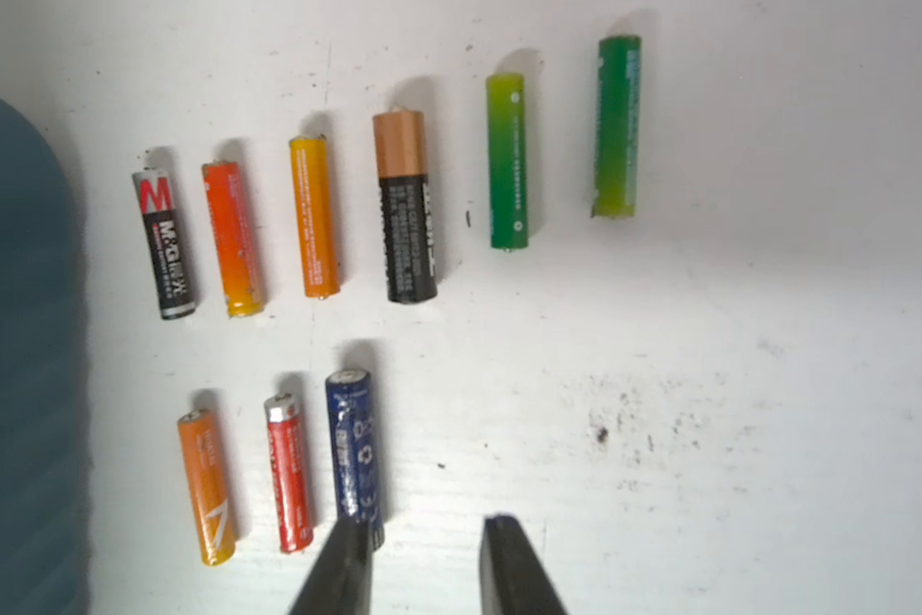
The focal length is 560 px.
Query: From this vantage point, how far off is the small orange battery at (198,427), in cm? Roughly is fine. Reply in plain English.
Result: Depth: 17 cm.
Query: From this vantage point, how far off is the dark blue battery at (347,386), in cm? Roughly is fine. Reply in plain English.
Result: Depth: 16 cm.
Query: Sighting down the gripper, is the small orange battery at (198,427) within 4 cm of that line?
Result: no
Query: is the dark blue battery at (347,386) more right than the gripper fingers
Result: no
